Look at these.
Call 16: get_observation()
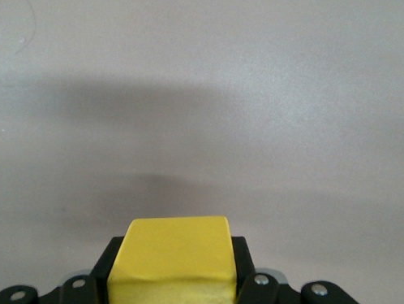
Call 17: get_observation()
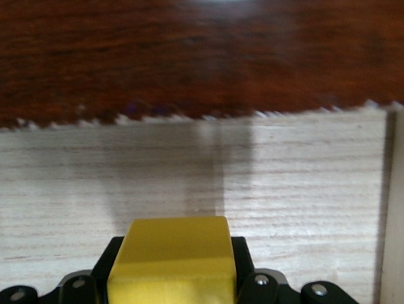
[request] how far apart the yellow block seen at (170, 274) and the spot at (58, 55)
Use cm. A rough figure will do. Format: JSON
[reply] {"result_cm": 9}
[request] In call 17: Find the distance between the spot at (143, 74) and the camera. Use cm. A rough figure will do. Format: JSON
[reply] {"result_cm": 8}
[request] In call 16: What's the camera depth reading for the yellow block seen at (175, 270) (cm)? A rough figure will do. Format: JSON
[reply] {"result_cm": 12}
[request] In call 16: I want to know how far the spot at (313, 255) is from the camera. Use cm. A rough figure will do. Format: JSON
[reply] {"result_cm": 27}
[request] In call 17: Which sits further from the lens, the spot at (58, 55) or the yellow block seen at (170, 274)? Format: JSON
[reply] {"result": "yellow block seen at (170, 274)"}
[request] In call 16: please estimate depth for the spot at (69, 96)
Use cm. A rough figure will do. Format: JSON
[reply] {"result_cm": 25}
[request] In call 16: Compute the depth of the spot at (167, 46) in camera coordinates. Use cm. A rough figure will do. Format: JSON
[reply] {"result_cm": 24}
